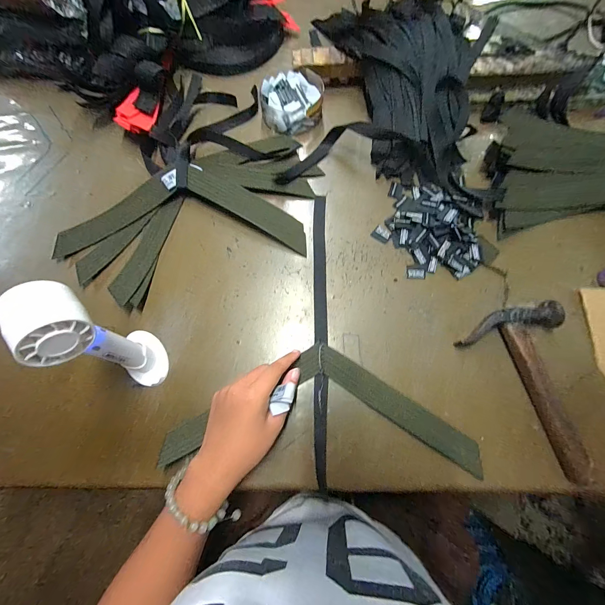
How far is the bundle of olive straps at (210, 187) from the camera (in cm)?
39.1
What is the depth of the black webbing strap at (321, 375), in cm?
35.3
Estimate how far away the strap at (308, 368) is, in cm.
32.6
